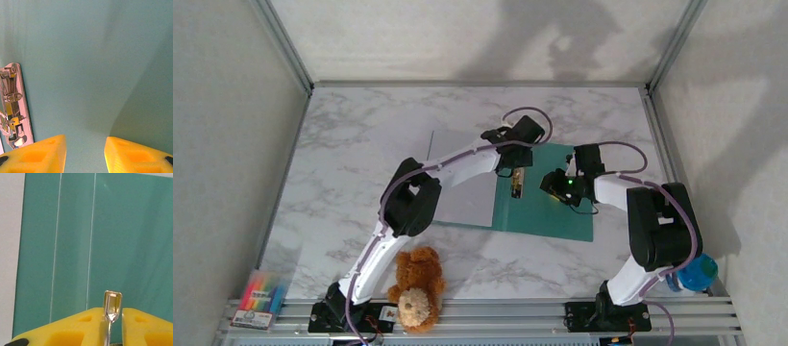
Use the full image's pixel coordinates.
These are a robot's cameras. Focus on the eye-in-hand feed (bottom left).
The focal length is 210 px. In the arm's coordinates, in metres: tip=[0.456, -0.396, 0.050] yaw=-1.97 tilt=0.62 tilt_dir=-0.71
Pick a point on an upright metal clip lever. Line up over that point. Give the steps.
Upright metal clip lever: at (113, 302)
Going straight down, the gripper lands at: (114, 318)
Error right in the picture ≈ -0.001 m
Error up in the picture ≈ 0.008 m
Picture right, in the arm's axes = (cos(yaw), sin(yaw)) = (cos(-1.97), sin(-1.97)) = (-0.389, -0.921)
Picture up, in the arm's axes = (-sin(yaw), cos(yaw)) = (0.921, -0.389)
Move = error right × picture right + error up × picture up = -0.001 × (-0.389, -0.921) + 0.008 × (0.921, -0.389) = (0.008, -0.002) m
Target = tip + move = (0.456, -0.396) + (0.008, -0.002) = (0.464, -0.398) m
Distance to move = √(0.008² + (-0.002)²) = 0.008 m
Lined up before moving (within 0.02 m)? 0.008 < 0.02, so yes
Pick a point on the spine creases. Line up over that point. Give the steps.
Spine creases: at (72, 232)
Going straight down, the gripper lands at: (114, 318)
Error right in the picture ≈ -0.019 m
Error up in the picture ≈ 0.043 m
Picture right, in the arm's axes = (cos(yaw), sin(yaw)) = (cos(-1.97), sin(-1.97)) = (-0.389, -0.921)
Picture up, in the arm's axes = (-sin(yaw), cos(yaw)) = (0.921, -0.389)
Move = error right × picture right + error up × picture up = -0.019 × (-0.389, -0.921) + 0.043 × (0.921, -0.389) = (0.047, 0.001) m
Target = tip + move = (0.456, -0.396) + (0.047, 0.001) = (0.503, -0.395) m
Distance to move = √(0.047² + 0.001²) = 0.047 m
Lined up before moving (within 0.02 m)? 0.047 ≥ 0.02, so no
